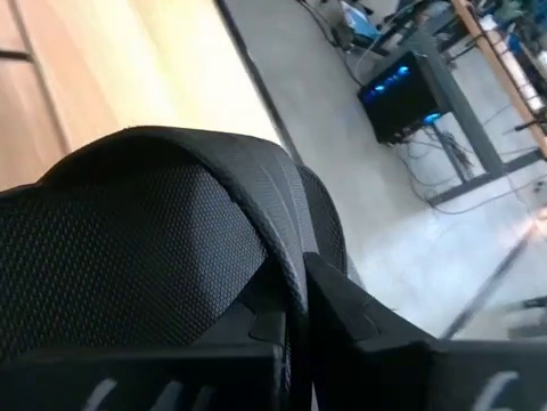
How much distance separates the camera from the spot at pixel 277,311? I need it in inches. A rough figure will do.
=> ~3in
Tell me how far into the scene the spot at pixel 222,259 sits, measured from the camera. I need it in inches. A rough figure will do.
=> ~5in
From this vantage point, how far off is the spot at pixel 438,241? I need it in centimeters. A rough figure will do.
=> ~282cm
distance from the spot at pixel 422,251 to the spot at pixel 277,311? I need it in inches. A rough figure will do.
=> ~109in
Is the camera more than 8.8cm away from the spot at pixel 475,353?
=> No
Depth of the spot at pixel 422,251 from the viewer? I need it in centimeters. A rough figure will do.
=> ~261cm
